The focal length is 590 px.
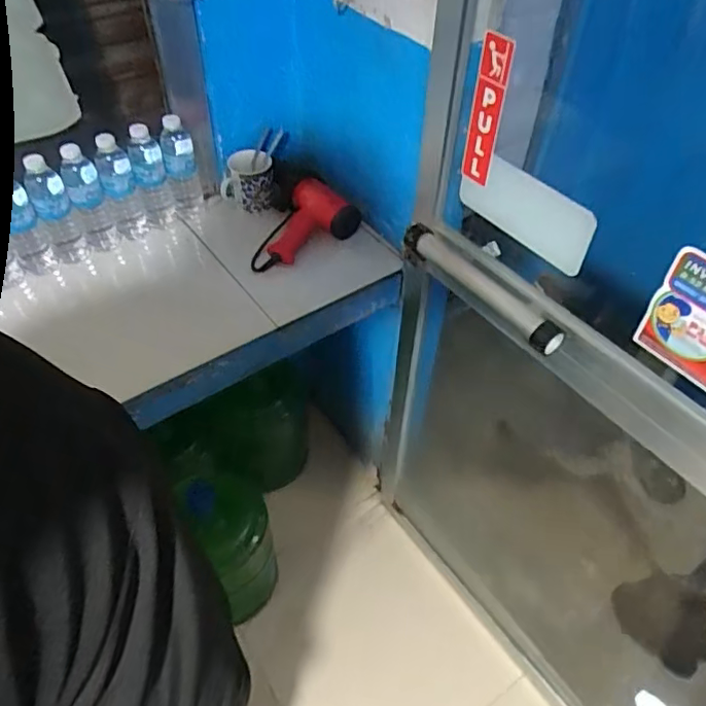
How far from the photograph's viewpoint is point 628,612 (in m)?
1.509

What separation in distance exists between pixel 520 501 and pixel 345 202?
3.592 ft

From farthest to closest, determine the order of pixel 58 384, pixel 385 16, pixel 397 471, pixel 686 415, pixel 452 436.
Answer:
pixel 452 436
pixel 397 471
pixel 385 16
pixel 686 415
pixel 58 384

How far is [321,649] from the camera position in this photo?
1.472 m

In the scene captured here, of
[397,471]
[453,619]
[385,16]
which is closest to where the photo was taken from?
[385,16]

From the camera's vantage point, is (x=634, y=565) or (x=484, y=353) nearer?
(x=634, y=565)

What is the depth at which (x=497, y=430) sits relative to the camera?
1.907 meters

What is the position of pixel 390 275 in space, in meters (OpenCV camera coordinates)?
(0.069, -0.143, 1.083)

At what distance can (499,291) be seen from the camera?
2.749 feet

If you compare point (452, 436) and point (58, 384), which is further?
point (452, 436)

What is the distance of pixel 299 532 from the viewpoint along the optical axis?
1.652m

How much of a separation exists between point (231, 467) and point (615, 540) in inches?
42.44

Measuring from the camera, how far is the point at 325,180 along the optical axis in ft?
3.874

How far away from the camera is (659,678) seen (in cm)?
139.5

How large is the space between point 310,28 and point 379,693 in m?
1.437

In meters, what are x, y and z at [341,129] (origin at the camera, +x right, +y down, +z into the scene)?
(-0.023, -0.427, 1.123)

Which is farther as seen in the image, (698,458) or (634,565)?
(634,565)

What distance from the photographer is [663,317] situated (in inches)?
26.99

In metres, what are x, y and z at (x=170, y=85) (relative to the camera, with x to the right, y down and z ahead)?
(-0.350, -0.512, 1.129)

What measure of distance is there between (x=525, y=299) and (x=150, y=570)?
0.696m

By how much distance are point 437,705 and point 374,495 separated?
53.4cm

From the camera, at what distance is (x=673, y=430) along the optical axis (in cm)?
75.2

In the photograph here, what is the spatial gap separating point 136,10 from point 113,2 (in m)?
0.041
